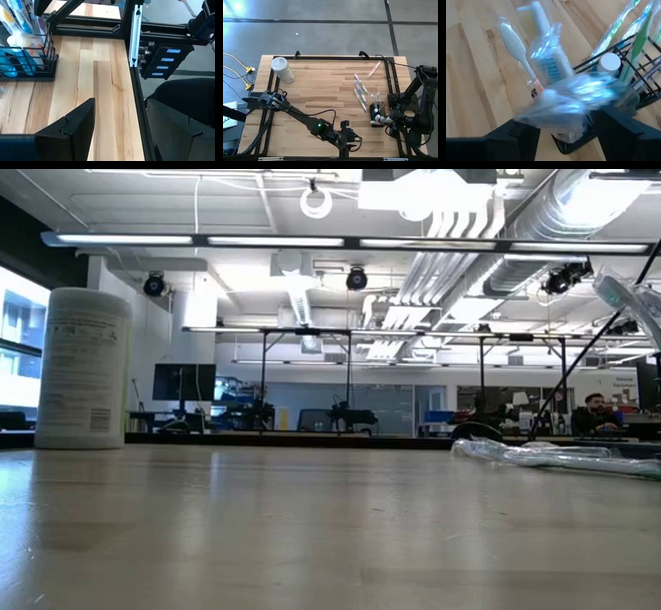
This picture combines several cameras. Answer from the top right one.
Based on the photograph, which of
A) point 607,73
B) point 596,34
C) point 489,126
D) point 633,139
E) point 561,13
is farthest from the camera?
point 561,13

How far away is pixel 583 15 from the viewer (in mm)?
305

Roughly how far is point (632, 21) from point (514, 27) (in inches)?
9.71

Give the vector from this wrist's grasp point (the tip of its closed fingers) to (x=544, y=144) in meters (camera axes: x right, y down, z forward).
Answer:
(-0.026, 0.083, 0.119)

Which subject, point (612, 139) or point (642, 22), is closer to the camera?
point (612, 139)

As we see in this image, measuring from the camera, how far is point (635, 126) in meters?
0.065

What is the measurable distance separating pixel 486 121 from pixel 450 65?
0.147 meters

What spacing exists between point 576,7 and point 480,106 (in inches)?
11.02

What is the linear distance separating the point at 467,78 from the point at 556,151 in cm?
21.6

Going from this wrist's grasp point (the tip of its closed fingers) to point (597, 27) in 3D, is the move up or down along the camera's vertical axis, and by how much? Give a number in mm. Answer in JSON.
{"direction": "up", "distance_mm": 127}

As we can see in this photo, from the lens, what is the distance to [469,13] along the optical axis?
1.116 ft

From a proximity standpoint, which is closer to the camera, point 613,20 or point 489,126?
point 489,126

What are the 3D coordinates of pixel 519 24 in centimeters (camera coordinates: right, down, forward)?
(-7.4, -12.2, 31.4)

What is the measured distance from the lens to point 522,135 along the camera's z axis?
2.40 inches

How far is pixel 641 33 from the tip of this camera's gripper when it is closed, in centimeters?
12.6

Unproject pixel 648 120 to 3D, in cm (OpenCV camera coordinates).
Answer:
(15.0, 6.3, 22.5)

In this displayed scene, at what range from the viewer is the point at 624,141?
0.209ft

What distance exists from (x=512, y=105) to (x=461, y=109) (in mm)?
96

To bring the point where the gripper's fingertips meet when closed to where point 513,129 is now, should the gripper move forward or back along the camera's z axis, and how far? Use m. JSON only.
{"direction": "back", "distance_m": 0.046}

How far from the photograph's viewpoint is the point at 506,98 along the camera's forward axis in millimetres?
262

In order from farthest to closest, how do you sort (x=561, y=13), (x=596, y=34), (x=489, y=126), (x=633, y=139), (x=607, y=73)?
(x=561, y=13), (x=596, y=34), (x=489, y=126), (x=607, y=73), (x=633, y=139)

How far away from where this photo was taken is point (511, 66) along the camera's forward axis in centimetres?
28.2

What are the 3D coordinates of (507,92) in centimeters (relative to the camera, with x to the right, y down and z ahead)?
(-8.4, 2.3, 26.5)

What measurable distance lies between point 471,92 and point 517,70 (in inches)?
3.79

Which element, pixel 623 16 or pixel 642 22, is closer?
pixel 642 22

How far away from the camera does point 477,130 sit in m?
0.248

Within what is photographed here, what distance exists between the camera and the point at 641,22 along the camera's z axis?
269 mm
